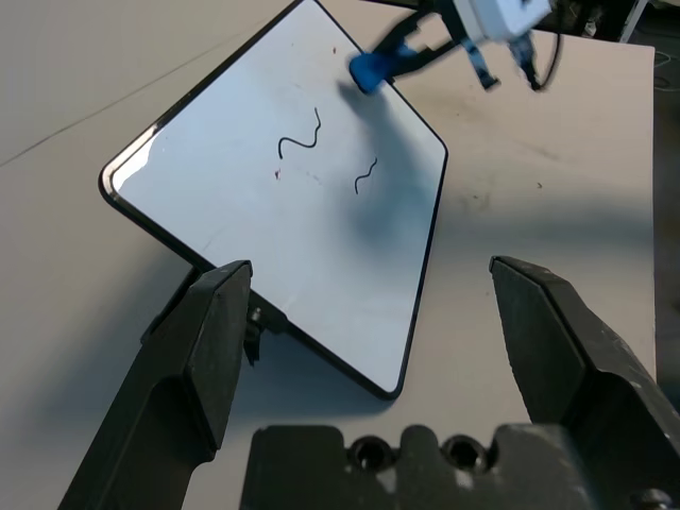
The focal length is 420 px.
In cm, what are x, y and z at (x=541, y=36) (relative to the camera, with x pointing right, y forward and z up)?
(31.8, 66.3, 35.1)

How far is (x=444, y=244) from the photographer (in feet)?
1.095

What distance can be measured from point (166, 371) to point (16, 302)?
0.249 m

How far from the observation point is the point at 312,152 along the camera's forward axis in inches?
10.92

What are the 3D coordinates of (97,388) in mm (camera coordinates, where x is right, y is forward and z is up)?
(-132, 225, -71)

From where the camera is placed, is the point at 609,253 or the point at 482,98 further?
the point at 482,98

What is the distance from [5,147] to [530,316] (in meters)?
0.459

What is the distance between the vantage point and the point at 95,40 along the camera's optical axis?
1.831ft

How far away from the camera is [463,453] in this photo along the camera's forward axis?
0.061 metres

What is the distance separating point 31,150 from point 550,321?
44.8 centimetres

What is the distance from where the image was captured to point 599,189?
39.2 cm

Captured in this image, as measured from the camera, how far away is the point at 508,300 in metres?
0.112

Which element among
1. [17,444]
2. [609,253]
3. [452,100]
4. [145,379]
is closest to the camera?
[145,379]

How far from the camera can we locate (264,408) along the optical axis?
228 millimetres

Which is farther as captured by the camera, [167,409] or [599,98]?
[599,98]

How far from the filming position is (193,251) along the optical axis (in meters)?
0.193

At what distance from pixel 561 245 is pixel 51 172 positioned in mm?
429

